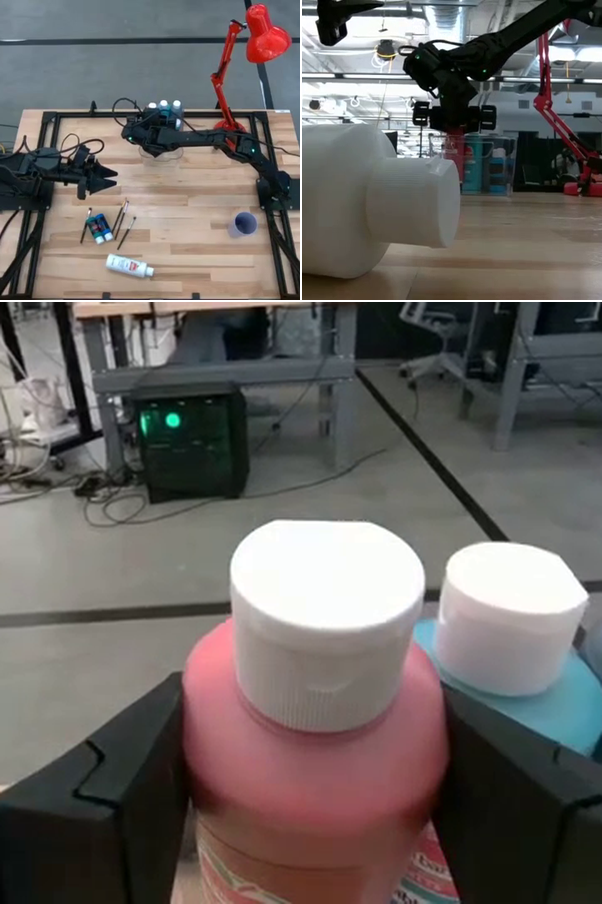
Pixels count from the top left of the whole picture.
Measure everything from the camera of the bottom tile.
what depth is point column 89, row 356 at
(Unit: m) A rough figure will do. Answer in a sentence.
Answer:
Relative to the camera, point column 89, row 356 sits at a depth of 2.5 m.
How far is point column 565, row 408 from me, looking through this camera, in m? A rough figure will do. Answer in a sentence.
Answer:
From where the picture was taken, point column 565, row 408 is about 3.6 m away.
Can you tell how far point column 451, row 598 is from the camera, in m? A rough figure will do. Answer in a sentence.
Answer:
The estimated depth of point column 451, row 598 from the camera is 0.1 m.
Which one is deeper in the image, the pink-red paint bottle at column 312, row 744 or point column 210, row 331? Answer in a sentence.
Answer:
Depth comparison of point column 210, row 331 and the pink-red paint bottle at column 312, row 744: the farther is point column 210, row 331.
